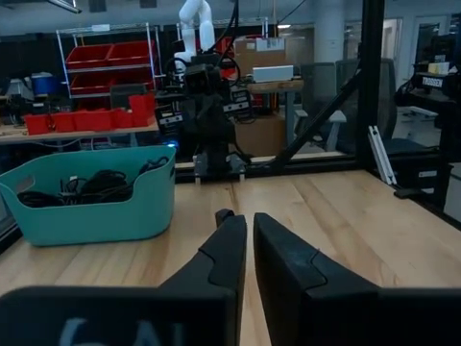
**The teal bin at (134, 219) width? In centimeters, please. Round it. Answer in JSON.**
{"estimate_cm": 26}

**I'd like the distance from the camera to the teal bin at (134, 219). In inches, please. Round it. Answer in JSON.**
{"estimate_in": 19}

